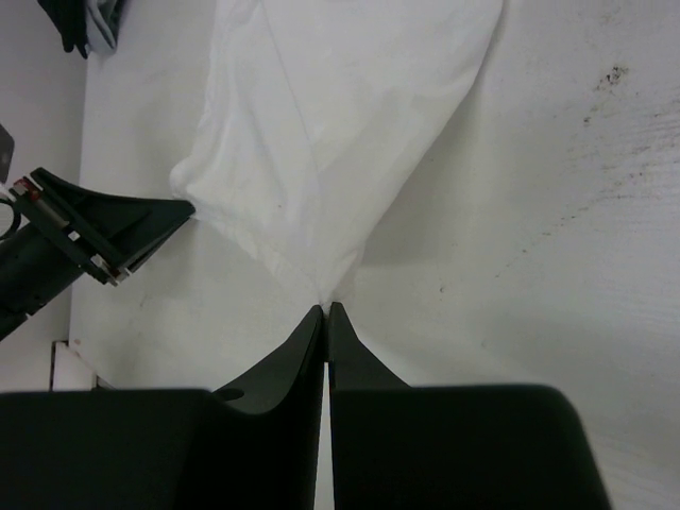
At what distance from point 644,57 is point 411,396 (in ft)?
0.62

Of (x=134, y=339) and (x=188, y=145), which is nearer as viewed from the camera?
(x=188, y=145)

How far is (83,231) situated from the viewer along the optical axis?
327 millimetres

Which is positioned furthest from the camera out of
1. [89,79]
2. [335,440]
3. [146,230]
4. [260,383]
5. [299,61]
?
[89,79]

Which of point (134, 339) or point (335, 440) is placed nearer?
point (335, 440)

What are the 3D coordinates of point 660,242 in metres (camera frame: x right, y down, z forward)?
(0.118, -0.006, 0.153)

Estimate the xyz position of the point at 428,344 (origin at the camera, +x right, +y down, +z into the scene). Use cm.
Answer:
(4.5, 4.5, 21.8)

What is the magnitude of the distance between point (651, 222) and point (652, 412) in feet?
0.23

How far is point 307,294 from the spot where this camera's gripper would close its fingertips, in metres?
0.13

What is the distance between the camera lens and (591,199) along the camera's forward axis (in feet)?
0.56

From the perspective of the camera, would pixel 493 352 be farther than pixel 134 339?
No

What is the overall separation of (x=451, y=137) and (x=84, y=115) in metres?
0.65

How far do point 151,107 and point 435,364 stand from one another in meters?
0.43

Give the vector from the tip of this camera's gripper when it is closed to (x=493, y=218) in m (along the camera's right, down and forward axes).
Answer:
(0.076, -0.038, 0.047)

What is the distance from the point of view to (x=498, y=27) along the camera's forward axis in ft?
0.65

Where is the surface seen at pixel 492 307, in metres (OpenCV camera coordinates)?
(0.071, 0.023, 0.195)

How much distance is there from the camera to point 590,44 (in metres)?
0.17

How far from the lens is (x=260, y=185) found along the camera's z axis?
0.31 m

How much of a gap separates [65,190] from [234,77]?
16.6 cm

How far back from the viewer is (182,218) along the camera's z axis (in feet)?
1.23

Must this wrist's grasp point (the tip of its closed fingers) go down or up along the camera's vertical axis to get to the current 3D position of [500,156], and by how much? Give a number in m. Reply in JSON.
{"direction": "up", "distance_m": 0.067}

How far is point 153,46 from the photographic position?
1.561 ft

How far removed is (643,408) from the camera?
155 millimetres

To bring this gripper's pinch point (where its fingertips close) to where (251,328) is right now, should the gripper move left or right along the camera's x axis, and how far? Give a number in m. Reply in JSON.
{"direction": "left", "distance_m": 0.065}

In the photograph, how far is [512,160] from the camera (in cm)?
19.1

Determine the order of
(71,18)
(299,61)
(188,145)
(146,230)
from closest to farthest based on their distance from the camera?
(299,61) → (146,230) → (188,145) → (71,18)
